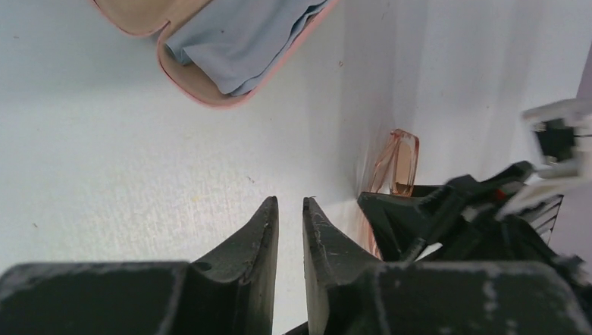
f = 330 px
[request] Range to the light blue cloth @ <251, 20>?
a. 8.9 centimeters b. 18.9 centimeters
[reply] b
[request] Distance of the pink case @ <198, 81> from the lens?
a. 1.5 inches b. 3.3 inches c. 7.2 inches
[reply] c
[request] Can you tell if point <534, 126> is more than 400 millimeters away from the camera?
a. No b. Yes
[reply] a
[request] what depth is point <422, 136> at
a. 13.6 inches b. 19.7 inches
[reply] a
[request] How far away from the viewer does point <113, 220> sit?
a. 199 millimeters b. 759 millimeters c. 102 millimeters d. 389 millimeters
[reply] a
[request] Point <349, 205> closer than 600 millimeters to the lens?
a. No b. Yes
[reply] b
